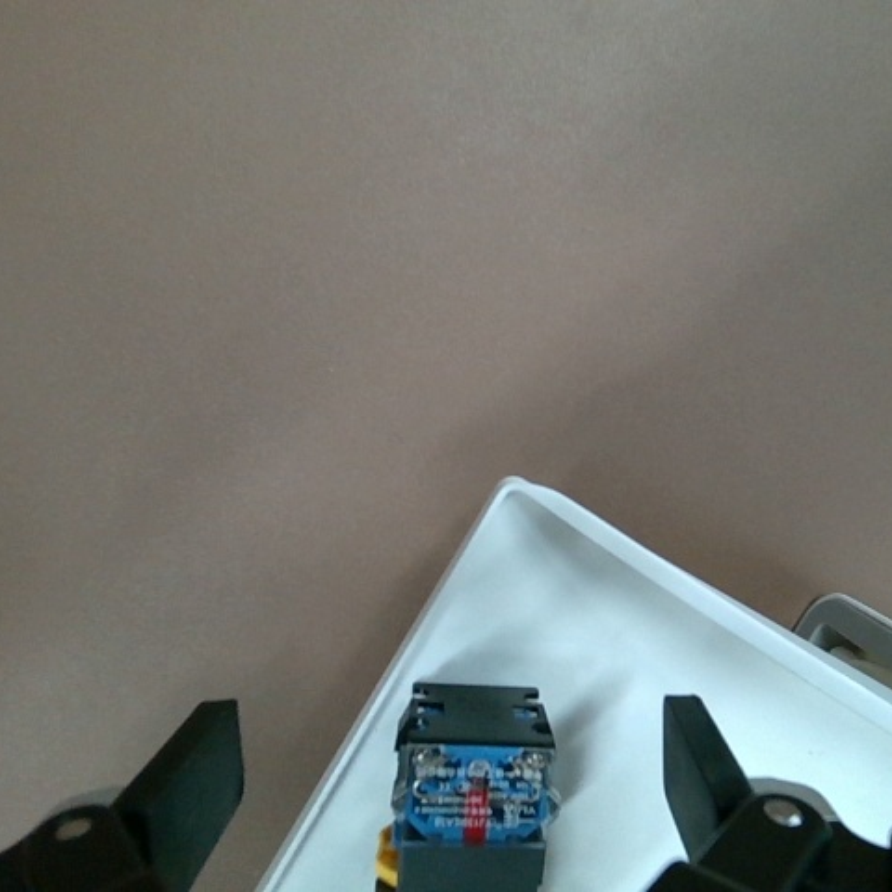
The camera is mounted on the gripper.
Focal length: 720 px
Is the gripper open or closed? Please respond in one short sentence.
The gripper is open.

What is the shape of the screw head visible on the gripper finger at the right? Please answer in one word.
Round

the spot at (472, 787) less than 4.6 cm from the end effector fingertips
Return a boolean.
True

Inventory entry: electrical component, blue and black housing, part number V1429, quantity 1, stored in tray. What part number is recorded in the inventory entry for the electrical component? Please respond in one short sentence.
The recorded part number is V1429.

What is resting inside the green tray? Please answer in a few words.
The tray is white; an electrical component.

